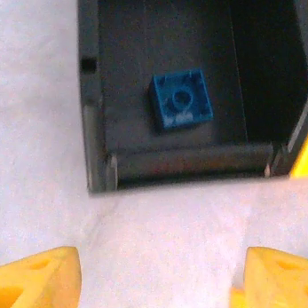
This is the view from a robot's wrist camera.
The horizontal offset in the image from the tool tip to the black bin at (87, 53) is 3.2 centimetres left.
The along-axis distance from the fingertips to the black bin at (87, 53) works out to 8.5 centimetres.
